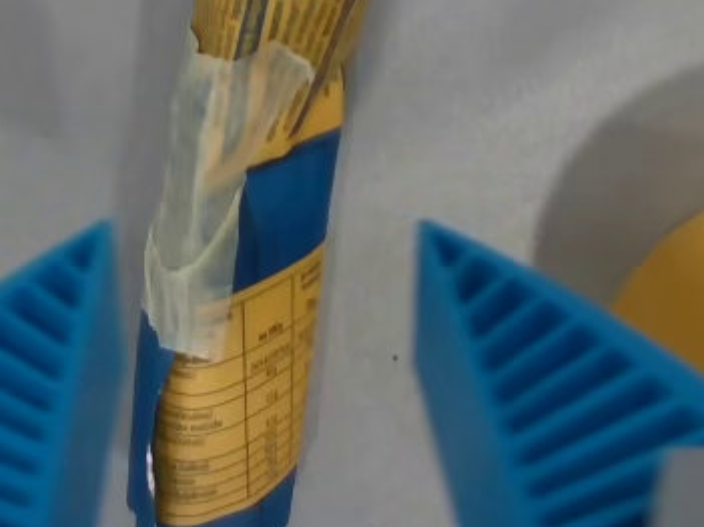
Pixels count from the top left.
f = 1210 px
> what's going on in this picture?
two blue ridged gripper fingers are over a grey surface where a rolled or folded blue and yellow food wrapper with a printed table and some tape on it is lying, with part of a yellow round-looking thing at the right edge.
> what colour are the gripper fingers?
they're blue.
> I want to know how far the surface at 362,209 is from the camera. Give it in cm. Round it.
25 cm, roughly.
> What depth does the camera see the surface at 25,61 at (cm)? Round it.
The depth is 23 cm.
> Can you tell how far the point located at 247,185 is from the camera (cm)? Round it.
Around 21 cm.
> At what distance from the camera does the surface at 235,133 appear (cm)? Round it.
That's 20 cm.
